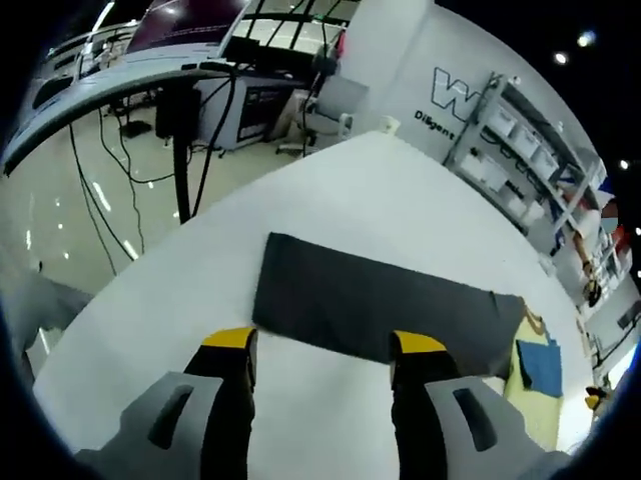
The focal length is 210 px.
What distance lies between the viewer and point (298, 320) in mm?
146

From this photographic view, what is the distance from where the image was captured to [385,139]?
71.6 cm

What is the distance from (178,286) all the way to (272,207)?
0.130m

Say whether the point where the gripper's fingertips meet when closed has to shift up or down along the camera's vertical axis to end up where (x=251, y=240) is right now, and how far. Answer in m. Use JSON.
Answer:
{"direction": "up", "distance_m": 0.050}

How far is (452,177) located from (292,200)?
79.7 cm

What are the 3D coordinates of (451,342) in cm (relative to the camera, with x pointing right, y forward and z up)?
(12.9, 17.1, -10.6)

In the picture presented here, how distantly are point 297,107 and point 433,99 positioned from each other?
154.7 cm

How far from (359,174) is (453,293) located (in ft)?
0.827

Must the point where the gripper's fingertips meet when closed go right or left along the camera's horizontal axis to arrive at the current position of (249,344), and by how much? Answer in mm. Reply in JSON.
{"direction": "left", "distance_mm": 31}

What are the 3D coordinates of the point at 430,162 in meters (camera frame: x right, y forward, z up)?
(0.437, 0.765, 0.319)

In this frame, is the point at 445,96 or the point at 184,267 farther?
the point at 445,96

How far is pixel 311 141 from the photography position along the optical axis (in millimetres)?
1937

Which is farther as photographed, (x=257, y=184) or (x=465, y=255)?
(x=465, y=255)

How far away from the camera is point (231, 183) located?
57.67 inches

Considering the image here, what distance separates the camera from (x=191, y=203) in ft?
3.930

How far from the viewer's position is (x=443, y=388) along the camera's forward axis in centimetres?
5.3

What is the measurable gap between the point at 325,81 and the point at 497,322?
246.3 centimetres

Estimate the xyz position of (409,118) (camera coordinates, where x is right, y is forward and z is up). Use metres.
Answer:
(0.992, 2.071, 1.425)

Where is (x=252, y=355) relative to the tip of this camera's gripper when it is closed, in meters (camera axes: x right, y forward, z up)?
(-0.031, -0.039, -0.004)

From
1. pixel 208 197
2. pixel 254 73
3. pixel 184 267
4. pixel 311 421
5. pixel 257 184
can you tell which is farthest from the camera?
pixel 254 73

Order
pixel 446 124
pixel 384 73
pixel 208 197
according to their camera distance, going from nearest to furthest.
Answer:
pixel 208 197 → pixel 384 73 → pixel 446 124

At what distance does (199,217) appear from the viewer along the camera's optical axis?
17.8 centimetres

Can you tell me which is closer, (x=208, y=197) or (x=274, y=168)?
(x=208, y=197)

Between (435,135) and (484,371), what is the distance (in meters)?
2.606

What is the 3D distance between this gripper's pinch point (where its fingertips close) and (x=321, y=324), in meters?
0.028

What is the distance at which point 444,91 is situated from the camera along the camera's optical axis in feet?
5.605

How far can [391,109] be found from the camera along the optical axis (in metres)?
2.084
